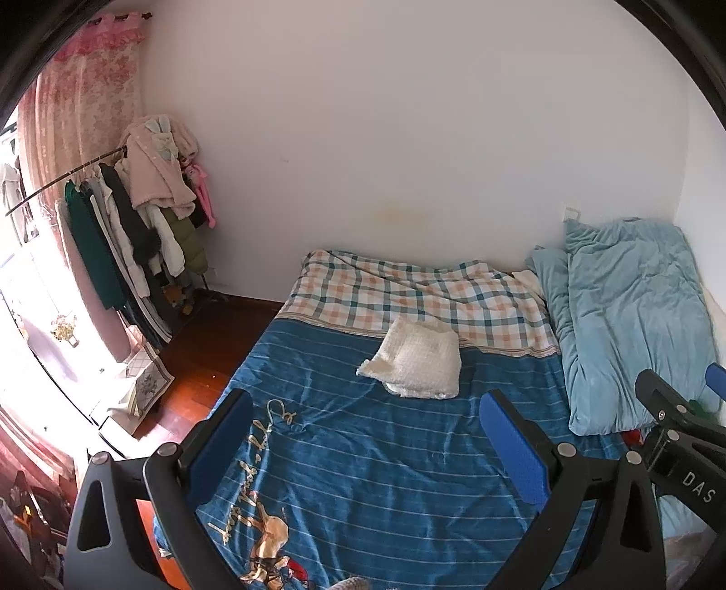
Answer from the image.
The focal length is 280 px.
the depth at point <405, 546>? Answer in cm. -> around 49.2cm
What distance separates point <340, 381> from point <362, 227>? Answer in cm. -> around 81.8cm
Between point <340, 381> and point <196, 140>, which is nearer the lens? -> point <340, 381>
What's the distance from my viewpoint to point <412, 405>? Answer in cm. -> around 82.5cm
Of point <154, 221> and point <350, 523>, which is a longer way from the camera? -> point <154, 221>
